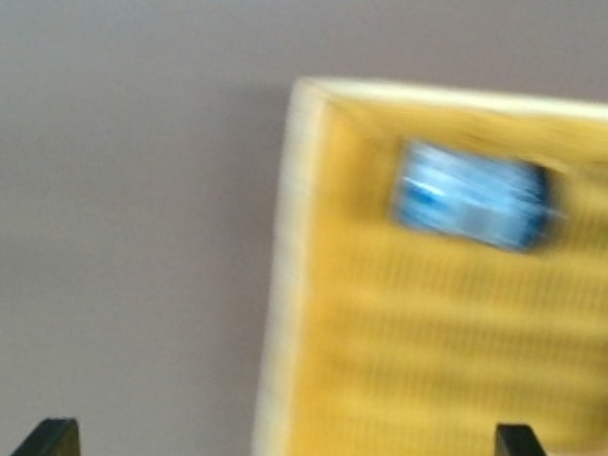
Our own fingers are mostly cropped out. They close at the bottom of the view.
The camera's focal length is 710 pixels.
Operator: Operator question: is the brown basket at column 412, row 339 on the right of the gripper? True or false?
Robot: true
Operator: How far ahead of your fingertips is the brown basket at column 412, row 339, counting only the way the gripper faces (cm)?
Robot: 25.4 cm
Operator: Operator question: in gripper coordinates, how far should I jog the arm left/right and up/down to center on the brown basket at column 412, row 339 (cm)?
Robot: right 5.6 cm and down 6.4 cm
